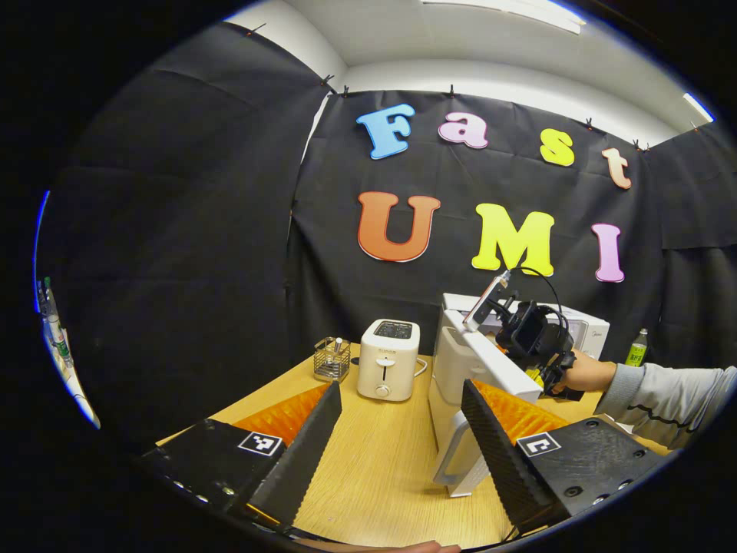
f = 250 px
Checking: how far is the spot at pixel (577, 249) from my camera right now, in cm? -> 69.2
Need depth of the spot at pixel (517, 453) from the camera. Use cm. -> 5.3
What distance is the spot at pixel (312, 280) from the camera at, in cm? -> 89.6
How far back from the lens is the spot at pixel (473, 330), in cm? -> 31.0
